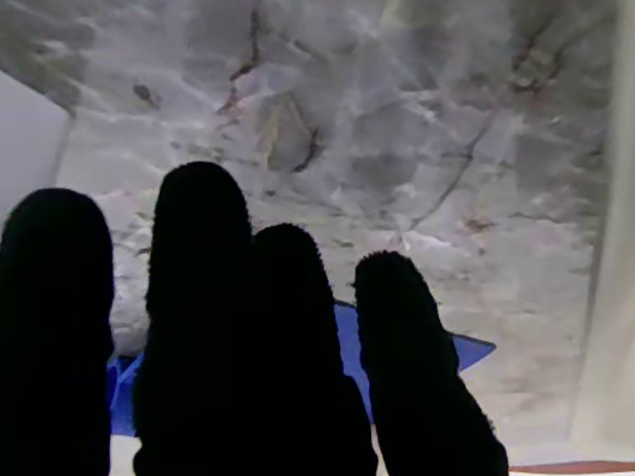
Operator: Along the viewing direction, how far away is point 345,25?
Robot: about 0.108 m
Operator: Please identify which of point 618,38 and point 559,209 is nearest the camera.
Robot: point 618,38
Operator: I want the one farther from the camera, point 535,315 or point 475,13.
Robot: point 535,315
Operator: So how much further back is point 566,150 than point 238,54, then?
Robot: about 0.022 m
Operator: How far off is point 238,54 from point 559,209?
Robot: about 0.088 m
